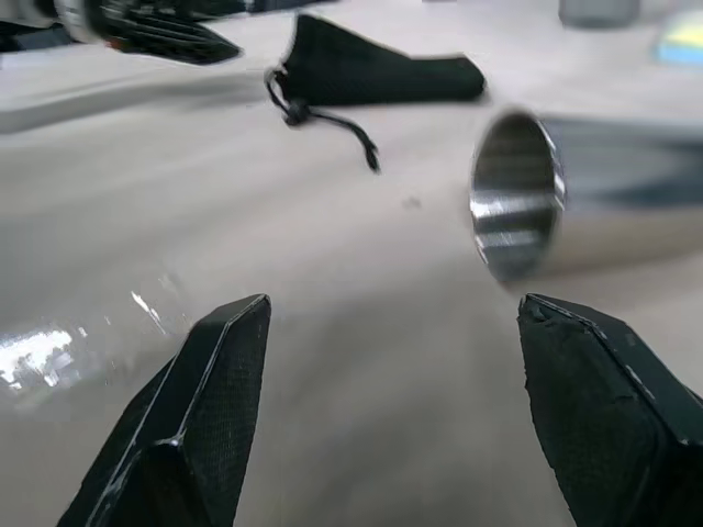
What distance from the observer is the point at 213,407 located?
0.215ft

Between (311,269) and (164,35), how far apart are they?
252 mm

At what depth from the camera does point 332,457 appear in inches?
3.96

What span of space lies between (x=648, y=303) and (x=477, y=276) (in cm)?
5.4

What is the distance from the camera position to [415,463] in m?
0.098

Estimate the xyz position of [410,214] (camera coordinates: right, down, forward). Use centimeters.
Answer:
(2.8, -2.1, 18.9)

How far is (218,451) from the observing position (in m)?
0.066

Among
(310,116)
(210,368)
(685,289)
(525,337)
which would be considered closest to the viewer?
(210,368)

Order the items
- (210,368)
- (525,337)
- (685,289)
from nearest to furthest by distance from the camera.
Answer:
(210,368), (525,337), (685,289)

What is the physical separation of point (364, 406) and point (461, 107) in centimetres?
24.7

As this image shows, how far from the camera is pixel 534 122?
0.475 ft

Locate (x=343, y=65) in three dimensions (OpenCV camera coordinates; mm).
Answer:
(-1, -139, 299)

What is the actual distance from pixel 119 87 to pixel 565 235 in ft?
1.362

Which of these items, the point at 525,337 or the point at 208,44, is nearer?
the point at 525,337

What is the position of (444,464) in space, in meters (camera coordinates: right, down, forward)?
(0.022, 0.045, 0.095)

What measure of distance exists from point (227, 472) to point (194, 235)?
138 millimetres

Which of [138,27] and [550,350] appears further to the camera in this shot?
[138,27]

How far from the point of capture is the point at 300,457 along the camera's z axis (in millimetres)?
100

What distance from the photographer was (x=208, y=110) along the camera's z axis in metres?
0.328

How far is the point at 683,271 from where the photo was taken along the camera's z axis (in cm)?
14.9

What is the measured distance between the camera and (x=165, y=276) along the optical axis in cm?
16.9

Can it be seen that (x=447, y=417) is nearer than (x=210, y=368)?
No

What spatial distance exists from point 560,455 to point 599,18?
52.0 centimetres
